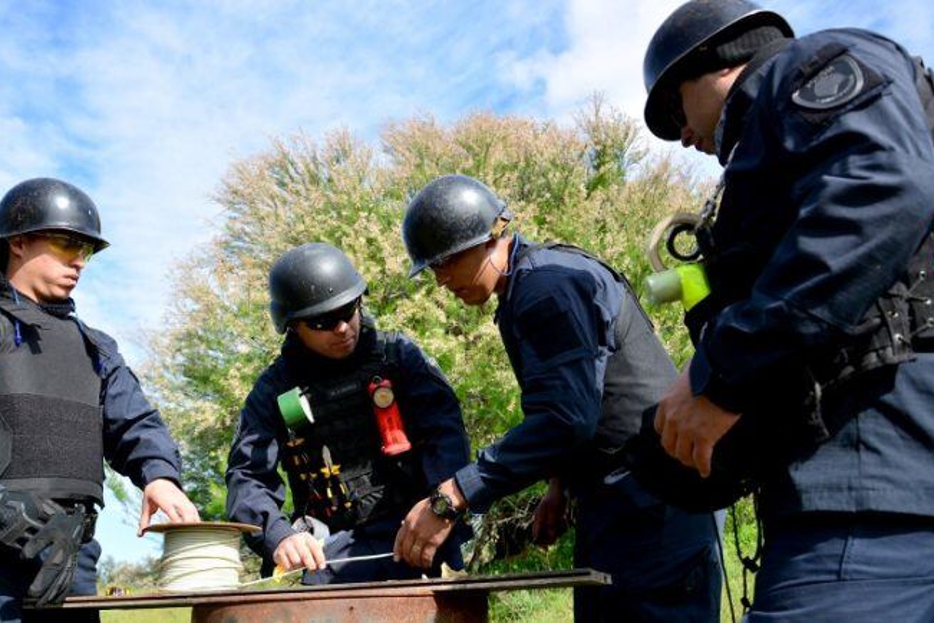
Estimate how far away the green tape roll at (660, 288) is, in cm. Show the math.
Edges: (643, 286), (682, 286)
True span: about 10.6 cm
Apparent span = 682 - 643 = 39 px
Focal length: about 900 px
Depth = focal length * true span / apparent span = 900 * 10.6 / 39 = 244.6 cm
